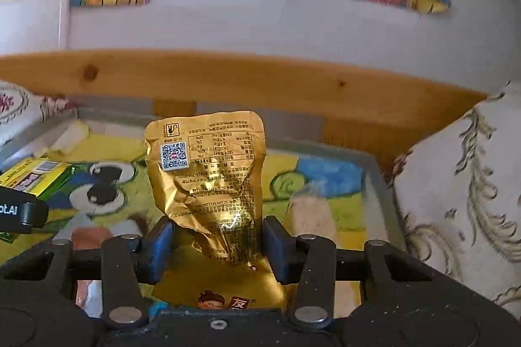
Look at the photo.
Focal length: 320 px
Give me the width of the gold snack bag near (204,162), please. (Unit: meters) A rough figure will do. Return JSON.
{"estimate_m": 0.05}

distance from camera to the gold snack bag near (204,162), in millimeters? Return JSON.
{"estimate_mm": 142}

